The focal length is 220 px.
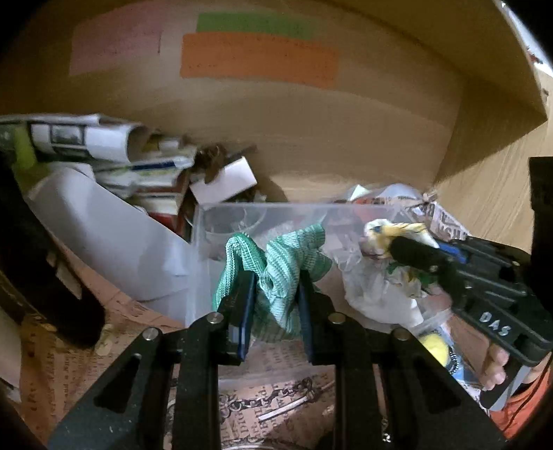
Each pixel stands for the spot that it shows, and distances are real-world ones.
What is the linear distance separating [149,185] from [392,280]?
0.764ft

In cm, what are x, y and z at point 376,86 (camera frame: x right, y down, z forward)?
(15.3, -21.2, 25.3)

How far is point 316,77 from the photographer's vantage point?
0.237 metres

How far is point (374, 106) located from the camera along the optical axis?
0.276 metres

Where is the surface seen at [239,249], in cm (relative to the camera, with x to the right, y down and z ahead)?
(-2.1, 1.4, 12.2)

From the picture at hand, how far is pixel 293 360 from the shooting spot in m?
0.169

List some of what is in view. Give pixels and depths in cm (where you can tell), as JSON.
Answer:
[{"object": "clear plastic bin", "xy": [242, 210]}, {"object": "green knitted cloth", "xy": [277, 263], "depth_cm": 11.1}, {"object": "white container", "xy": [102, 235], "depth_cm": 14.4}]

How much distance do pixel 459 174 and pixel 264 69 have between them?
433 mm

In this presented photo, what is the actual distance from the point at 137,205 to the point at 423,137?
0.476 meters

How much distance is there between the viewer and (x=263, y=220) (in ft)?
0.760

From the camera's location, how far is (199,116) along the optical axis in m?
0.241

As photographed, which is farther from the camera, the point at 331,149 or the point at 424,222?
the point at 424,222

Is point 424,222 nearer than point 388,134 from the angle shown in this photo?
No

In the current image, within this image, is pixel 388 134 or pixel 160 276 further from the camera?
pixel 388 134

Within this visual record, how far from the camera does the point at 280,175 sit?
327 millimetres

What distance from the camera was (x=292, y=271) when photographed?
107mm

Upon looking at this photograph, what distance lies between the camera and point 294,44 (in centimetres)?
20.1

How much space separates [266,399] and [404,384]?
0.464 feet
